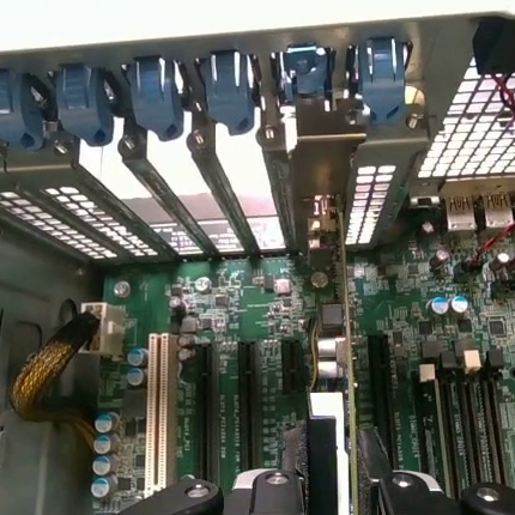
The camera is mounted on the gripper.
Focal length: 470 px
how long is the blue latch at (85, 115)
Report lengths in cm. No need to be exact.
around 2 centimetres
